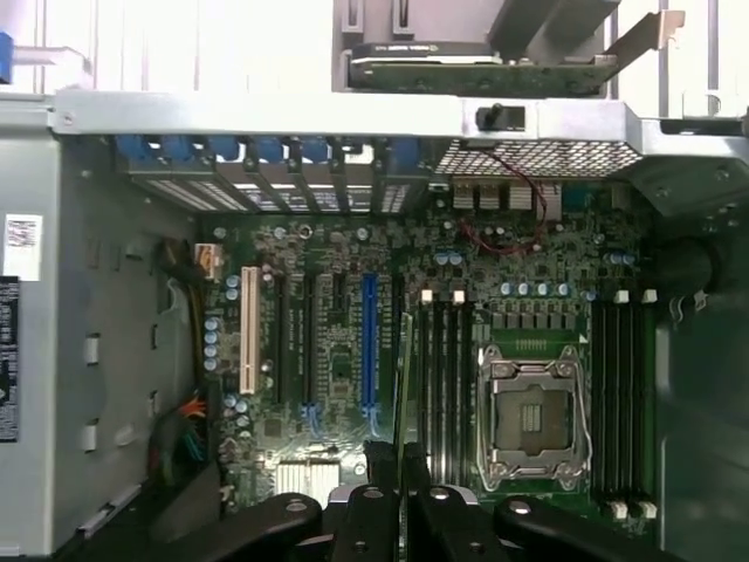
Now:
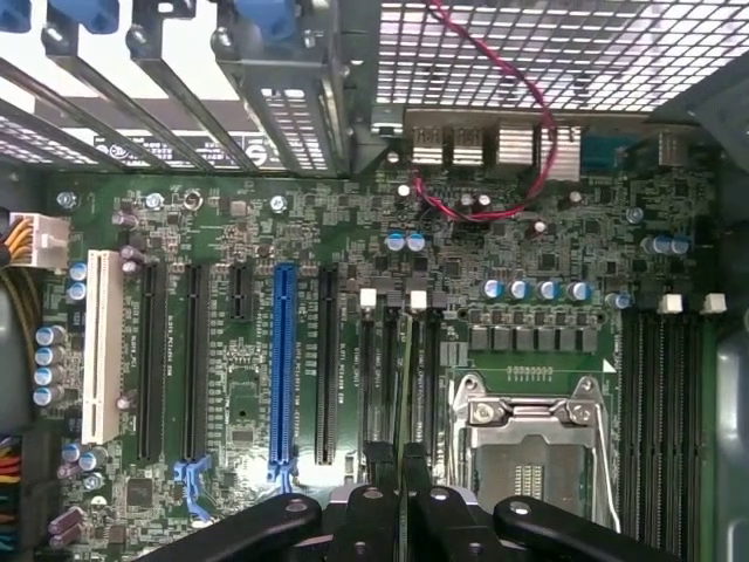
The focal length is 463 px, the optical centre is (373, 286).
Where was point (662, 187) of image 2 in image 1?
[617, 219]
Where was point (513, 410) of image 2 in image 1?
[520, 368]
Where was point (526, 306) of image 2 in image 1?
[527, 299]
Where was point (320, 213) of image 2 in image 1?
[390, 240]
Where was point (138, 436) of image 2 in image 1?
[274, 389]
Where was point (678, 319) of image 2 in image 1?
[627, 306]
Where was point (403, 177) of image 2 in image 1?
[445, 215]
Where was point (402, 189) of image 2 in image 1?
[446, 224]
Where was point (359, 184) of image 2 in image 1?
[416, 220]
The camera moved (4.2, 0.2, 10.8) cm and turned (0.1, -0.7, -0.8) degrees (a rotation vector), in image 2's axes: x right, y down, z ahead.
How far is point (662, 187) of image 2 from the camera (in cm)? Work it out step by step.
In image 1: (617, 219)
Lens distortion: small
With the camera's turn undone = (617, 219) rotated by (-0.1, 0.7, 0.8) degrees = (625, 223)
Disparity in x = 625 - 662 = -37 px
Pixels from centre = 625 - 373 = 252 px
Depth = (focal length × move right - pixels from centre × move ahead) / disparity = (463 × 4.2 - 252 × 10.8) / (-37) = (1944.6 - 2721.6) / (-37) = -777 / (-37) = 21.0 cm
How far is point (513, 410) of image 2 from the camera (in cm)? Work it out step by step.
In image 1: (520, 368)
Lens distortion: small
With the camera's turn undone = (520, 368) rotated by (-0.1, 0.7, 0.8) degrees = (525, 371)
Disparity in y = 371 - 410 = -39 px
Pixels from centre = 371 - 286 = 85 px
Depth = (focal length × move down - pixels from centre × move ahead) / disparity = (463 × 0.2 - 85 × 10.8) / (-39) = (92.6 - 918) / (-39) = -825.4 / (-39) = 21.2 cm
